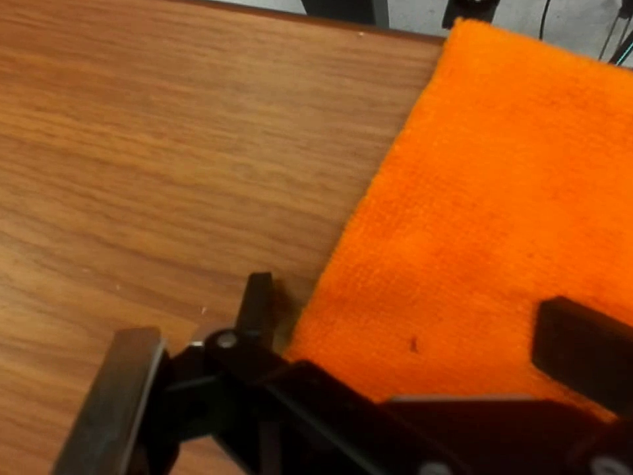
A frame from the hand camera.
[request] By what amount is the spot at (72,229) deeper than the spot at (369,435)?
[reply] 0.102 m
[request] Work out how far the spot at (72,229) is from the spot at (341,100).
[reply] 0.108 m
[request] How do the spot at (45,150) and the spot at (421,94) compare, which is closer to the camera?
[reply] the spot at (421,94)
[request] What is the Euclidean distance between the spot at (523,52) and the spot at (421,94)?
[reply] 0.033 m
